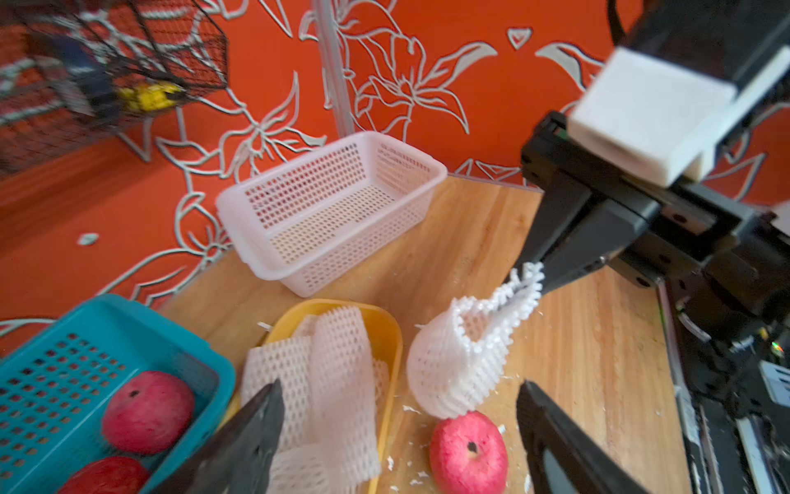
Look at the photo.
Input: the move, not forward, that aims the claw at the bare apple @ <468, 450>?
Output: Adjust 6.0 cm right and 17.8 cm down.
Input: Distance, please: fingertips to the tray @ <391, 337>.
Output: About 25.8 cm.
Input: Distance the end effector must still advance to draw even with the bare apple @ <468, 450>?
Output: Approximately 7.7 cm.
